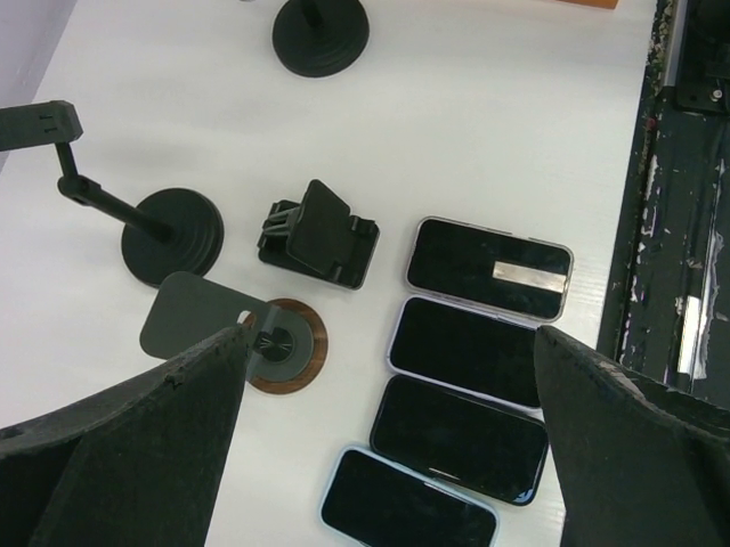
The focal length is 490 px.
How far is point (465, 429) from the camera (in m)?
0.435
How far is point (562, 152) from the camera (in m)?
0.492
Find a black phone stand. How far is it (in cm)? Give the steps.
Position in the image: (321, 27)
Edge pixels: (273, 38), (367, 38)
Apparent size = 367 - 273 = 94 px
Actual size ≈ 11.0 cm
Distance = focal length × actual size / apparent size = 490 × 11.0 / 94 = 57.3 cm
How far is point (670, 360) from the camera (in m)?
0.432
